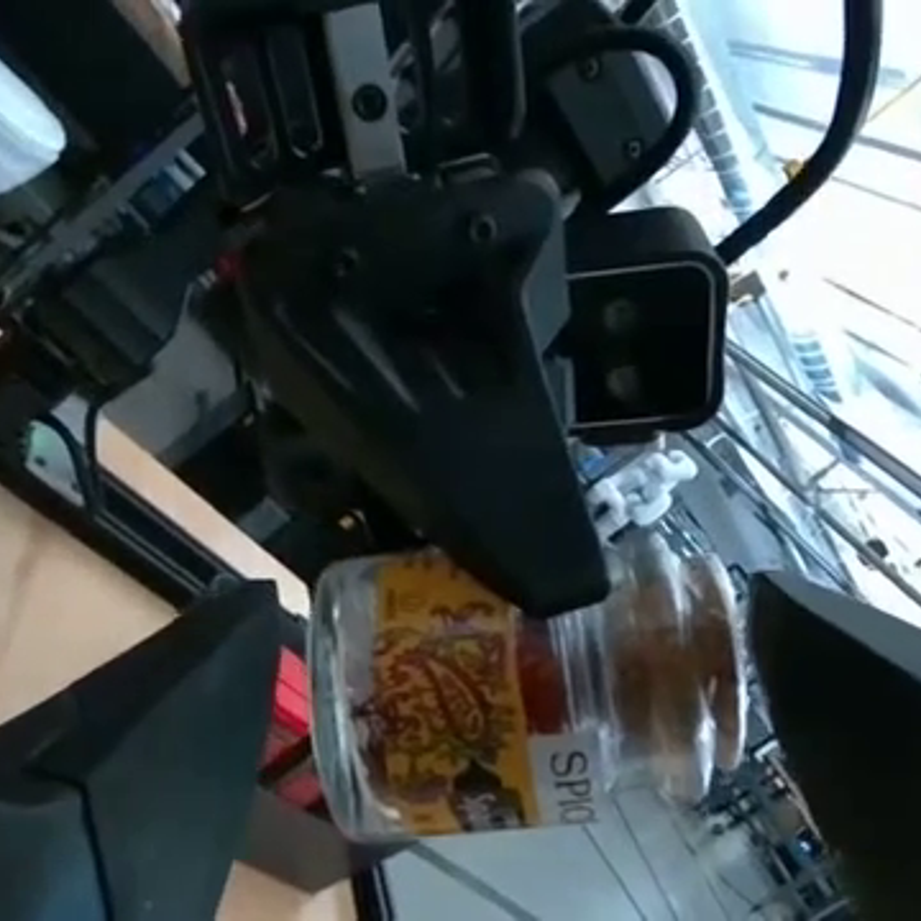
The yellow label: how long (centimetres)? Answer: 3.7
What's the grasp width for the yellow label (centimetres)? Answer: 1.9
